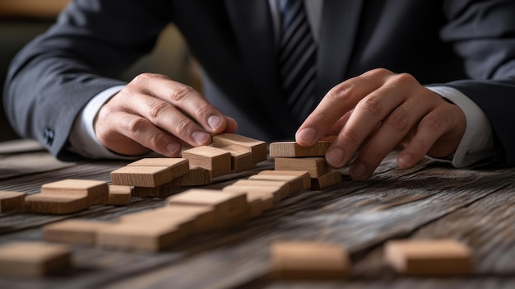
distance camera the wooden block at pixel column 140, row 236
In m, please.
0.522

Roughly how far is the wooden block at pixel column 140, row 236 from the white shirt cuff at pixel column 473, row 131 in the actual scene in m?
0.341

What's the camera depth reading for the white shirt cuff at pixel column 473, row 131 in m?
0.752

